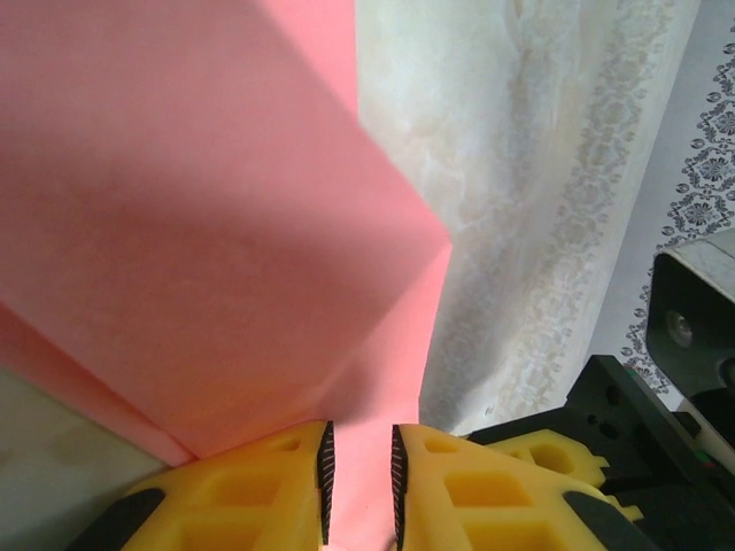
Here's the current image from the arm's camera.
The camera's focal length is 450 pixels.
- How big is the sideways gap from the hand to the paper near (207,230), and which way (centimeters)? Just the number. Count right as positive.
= -2.1
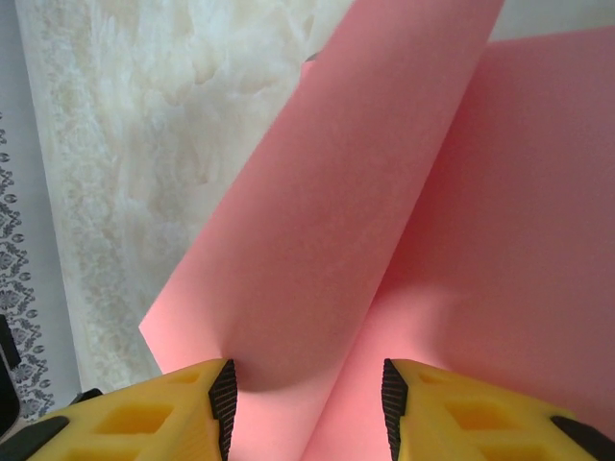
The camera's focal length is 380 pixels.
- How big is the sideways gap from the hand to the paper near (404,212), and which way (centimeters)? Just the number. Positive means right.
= +2.2
